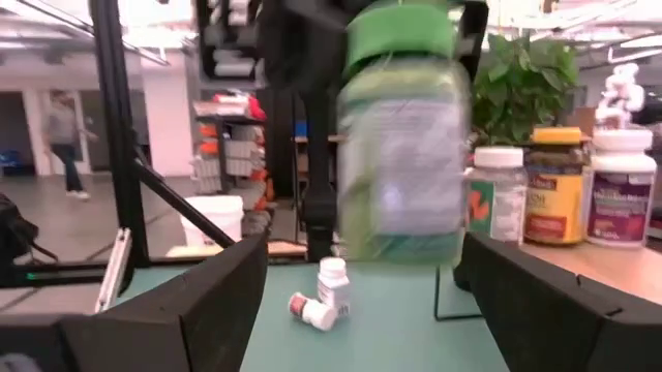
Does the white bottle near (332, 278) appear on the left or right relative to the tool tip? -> To line up with the white bottle near (332, 278), the gripper must shift left.
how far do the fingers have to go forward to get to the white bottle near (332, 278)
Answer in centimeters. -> In the gripper's forward direction, the gap from the tips to the white bottle near (332, 278) measures 32.1 centimeters.
